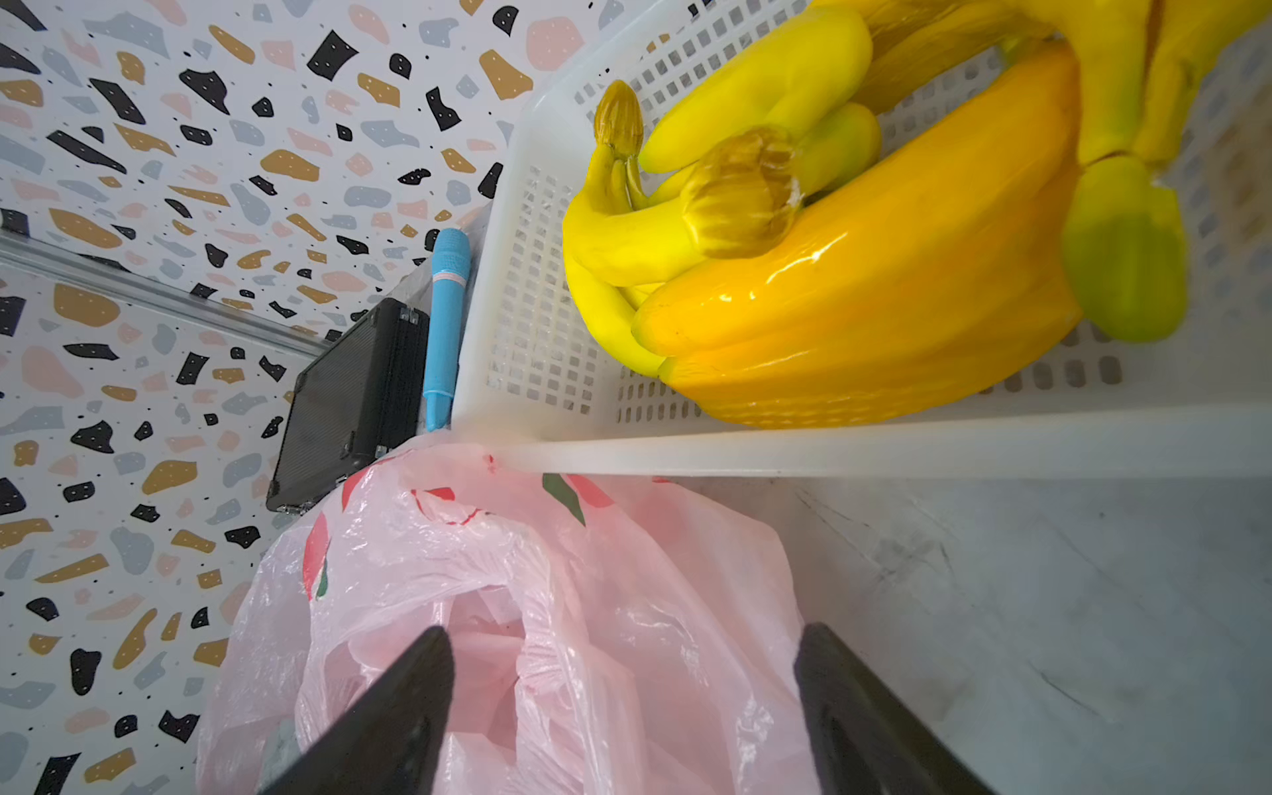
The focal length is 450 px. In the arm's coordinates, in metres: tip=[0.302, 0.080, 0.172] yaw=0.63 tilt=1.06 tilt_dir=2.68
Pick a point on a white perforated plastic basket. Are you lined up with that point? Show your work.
White perforated plastic basket: pixel (532, 390)
Spot straight below the gripper: (845, 630)
Error right in the image ≈ -0.148 m
Error up in the image ≈ 0.129 m
Image right, in the arm's axes = (cos(yaw), sin(yaw)) = (cos(0.63), sin(0.63)) = (0.808, 0.589)
Image up, in the arm's axes = (-sin(yaw), cos(yaw)) = (-0.589, 0.808)
Move = error right · image right + error up · image up = -0.148 · (0.808, 0.589) + 0.129 · (-0.589, 0.808) = (-0.196, 0.017) m
Goal = tip + move = (0.302, 0.080) + (-0.196, 0.017) = (0.106, 0.097) m
Length of the move = √((-0.196)² + 0.017²) = 0.197 m
Lined up (within 0.02 m)? 0.197 ≥ 0.02, so no
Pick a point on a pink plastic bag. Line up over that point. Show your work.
Pink plastic bag: pixel (434, 536)
Spot straight below the gripper: (845, 630)
Error right in the image ≈ -0.122 m
Error up in the image ≈ 0.033 m
Image right, in the arm's axes = (cos(yaw), sin(yaw)) = (cos(0.63), sin(0.63)) = (0.808, 0.589)
Image up, in the arm's axes = (-sin(yaw), cos(yaw)) = (-0.589, 0.808)
Move = error right · image right + error up · image up = -0.122 · (0.808, 0.589) + 0.033 · (-0.589, 0.808) = (-0.118, -0.045) m
Goal = tip + move = (0.302, 0.080) + (-0.118, -0.045) = (0.184, 0.035) m
Length of the move = √((-0.118)² + (-0.045)²) = 0.126 m
Lined up to begin with (within 0.02 m)? 0.126 ≥ 0.02, so no
